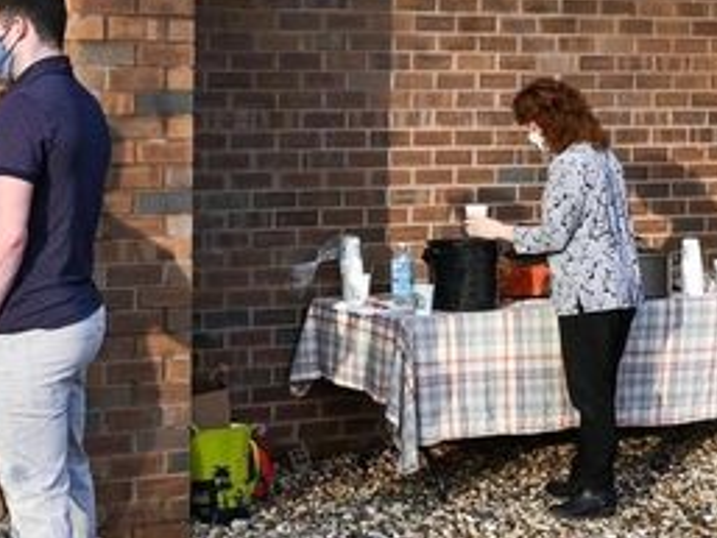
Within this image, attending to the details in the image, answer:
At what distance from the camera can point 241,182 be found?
8.12m

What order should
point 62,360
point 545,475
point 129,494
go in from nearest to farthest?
1. point 62,360
2. point 129,494
3. point 545,475

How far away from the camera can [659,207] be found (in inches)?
365

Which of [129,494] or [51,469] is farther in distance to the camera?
[129,494]

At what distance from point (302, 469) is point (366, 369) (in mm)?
661

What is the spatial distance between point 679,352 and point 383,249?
1.41m

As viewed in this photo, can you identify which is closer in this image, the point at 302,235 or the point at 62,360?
the point at 62,360

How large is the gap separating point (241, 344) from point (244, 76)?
1.21 metres

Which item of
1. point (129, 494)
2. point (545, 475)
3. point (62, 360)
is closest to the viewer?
point (62, 360)

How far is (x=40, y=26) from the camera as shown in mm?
4800

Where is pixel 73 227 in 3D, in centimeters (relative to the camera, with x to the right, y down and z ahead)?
(-75, -11, 470)

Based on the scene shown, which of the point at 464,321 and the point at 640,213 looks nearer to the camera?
the point at 464,321

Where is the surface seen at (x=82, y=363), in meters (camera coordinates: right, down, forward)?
(-0.73, 0.25, 4.76)

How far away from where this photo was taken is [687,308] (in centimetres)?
835

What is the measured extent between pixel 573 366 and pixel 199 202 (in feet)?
5.90

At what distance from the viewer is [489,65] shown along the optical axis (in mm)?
8712

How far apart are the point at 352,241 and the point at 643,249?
157 cm

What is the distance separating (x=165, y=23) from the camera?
654 cm

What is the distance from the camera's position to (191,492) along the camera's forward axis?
701 centimetres

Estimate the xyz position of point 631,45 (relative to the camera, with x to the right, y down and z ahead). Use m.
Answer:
(1.35, -1.11, 9.14)

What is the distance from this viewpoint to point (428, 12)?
336 inches

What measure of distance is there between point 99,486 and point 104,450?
13 cm

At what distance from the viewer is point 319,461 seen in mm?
8374
